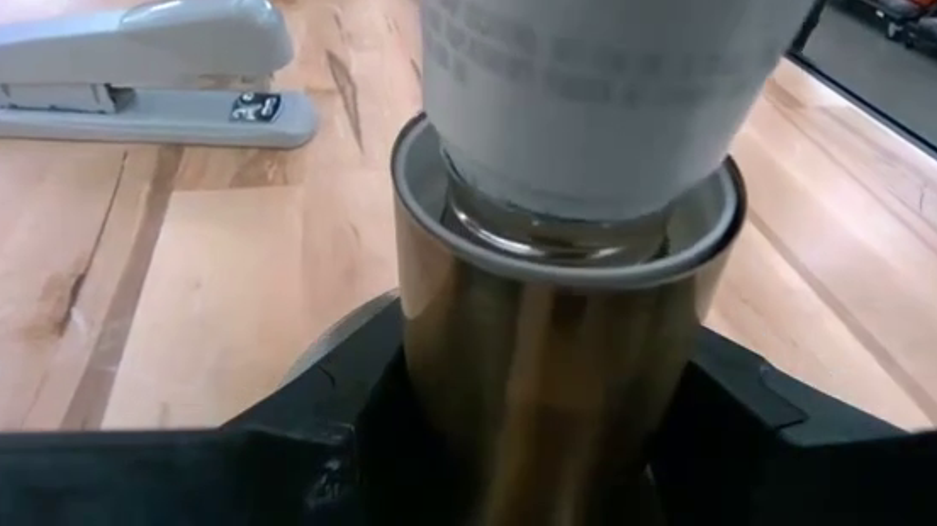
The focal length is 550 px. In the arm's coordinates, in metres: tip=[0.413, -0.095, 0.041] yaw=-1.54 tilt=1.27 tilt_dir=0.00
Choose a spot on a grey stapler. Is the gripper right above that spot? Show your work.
Grey stapler: at (150, 73)
Where the gripper would land: (506, 434)
Gap right in the image ≈ -0.129 m
Gap up in the image ≈ 0.111 m
Image right, in the arm's axes = (cos(yaw), sin(yaw)) = (cos(-1.54), sin(-1.54)) = (0.031, -1.000)
Image up, in the arm's axes = (-sin(yaw), cos(yaw)) = (1.000, 0.031)
Move = gap right × image right + gap up × image up = -0.129 × (0.031, -1.000) + 0.111 × (1.000, 0.031) = (0.107, 0.132) m
Target = tip + move = (0.413, -0.095) + (0.107, 0.132) = (0.520, 0.037) m
Length of the move = √(0.107² + 0.132²) = 0.170 m
Lined up (within 0.02 m)? 0.170 ≥ 0.02, so no
